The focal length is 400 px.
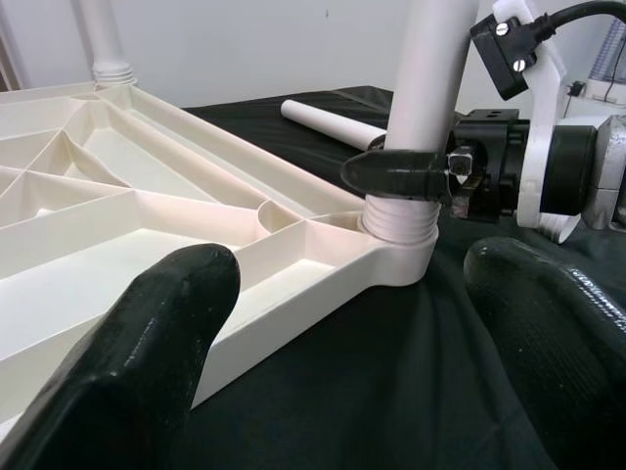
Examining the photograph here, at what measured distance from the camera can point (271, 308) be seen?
17.6 cm

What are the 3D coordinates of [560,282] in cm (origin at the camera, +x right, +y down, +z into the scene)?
(4.4, 0.9, 7.1)

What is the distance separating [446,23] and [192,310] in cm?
18.5

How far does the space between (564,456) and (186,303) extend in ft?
0.230

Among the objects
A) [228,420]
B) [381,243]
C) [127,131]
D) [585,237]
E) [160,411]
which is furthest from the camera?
[127,131]

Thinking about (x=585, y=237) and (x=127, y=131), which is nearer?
(x=585, y=237)

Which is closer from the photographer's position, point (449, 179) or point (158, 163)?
point (449, 179)

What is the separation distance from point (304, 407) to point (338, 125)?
1.143ft

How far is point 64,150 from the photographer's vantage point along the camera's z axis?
0.307 m

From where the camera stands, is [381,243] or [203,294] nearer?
[203,294]

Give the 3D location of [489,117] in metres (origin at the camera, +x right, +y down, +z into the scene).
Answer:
(0.093, -0.062, 0.211)

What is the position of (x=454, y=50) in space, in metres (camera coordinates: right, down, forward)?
(0.069, -0.091, 0.196)

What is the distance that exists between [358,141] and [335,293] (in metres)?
0.262

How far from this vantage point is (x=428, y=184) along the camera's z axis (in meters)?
0.208

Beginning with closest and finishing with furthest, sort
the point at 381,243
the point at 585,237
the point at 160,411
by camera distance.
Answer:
the point at 160,411 < the point at 381,243 < the point at 585,237

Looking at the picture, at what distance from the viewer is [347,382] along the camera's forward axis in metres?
0.179

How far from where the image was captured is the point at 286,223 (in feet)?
0.827

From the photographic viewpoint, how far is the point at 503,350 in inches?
3.25

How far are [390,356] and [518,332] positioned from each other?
121 millimetres

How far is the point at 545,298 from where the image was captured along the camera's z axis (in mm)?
73

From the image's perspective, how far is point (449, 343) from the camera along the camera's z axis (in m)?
0.199

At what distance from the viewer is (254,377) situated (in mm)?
181

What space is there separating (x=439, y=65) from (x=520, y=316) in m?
0.159
